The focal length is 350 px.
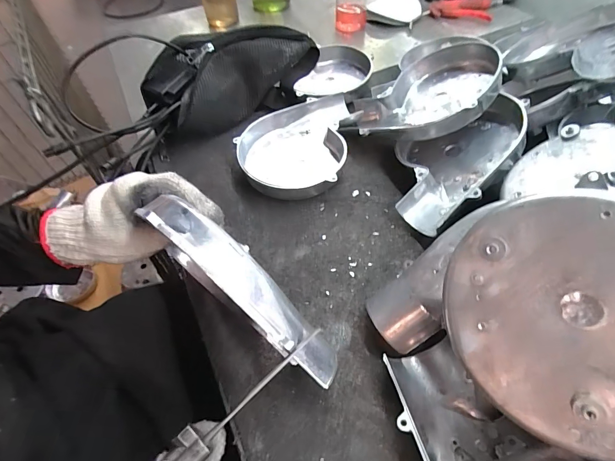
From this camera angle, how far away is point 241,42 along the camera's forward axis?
52.0 cm

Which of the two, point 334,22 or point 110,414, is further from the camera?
point 334,22

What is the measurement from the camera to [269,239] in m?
0.41

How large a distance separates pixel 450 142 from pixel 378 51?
1.085 feet

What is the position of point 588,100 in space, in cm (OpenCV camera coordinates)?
(32.9, -15.2, 41.0)

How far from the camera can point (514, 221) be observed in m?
0.20

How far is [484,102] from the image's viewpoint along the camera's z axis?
391 mm

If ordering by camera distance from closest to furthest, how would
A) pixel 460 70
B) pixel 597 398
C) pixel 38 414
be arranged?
pixel 597 398 < pixel 38 414 < pixel 460 70

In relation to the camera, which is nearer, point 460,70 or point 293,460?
point 293,460

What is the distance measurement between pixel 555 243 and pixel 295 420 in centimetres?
23.4

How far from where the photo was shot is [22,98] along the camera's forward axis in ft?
1.72

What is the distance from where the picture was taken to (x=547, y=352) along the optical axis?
19.6cm

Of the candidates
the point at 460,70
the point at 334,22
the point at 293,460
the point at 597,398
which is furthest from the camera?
the point at 334,22

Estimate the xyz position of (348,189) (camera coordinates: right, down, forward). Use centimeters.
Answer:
(5.3, -5.2, 45.2)

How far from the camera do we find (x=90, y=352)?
1.285ft

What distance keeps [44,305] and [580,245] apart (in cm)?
58.9

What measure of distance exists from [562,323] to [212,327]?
28.4 centimetres

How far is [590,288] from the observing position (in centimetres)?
18.4

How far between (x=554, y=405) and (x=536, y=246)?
0.09m

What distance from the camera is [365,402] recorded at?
0.30 metres

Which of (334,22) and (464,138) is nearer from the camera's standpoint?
(464,138)

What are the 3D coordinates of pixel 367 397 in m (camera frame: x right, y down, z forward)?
(0.052, 0.144, 0.302)

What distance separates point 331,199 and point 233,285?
0.763 feet
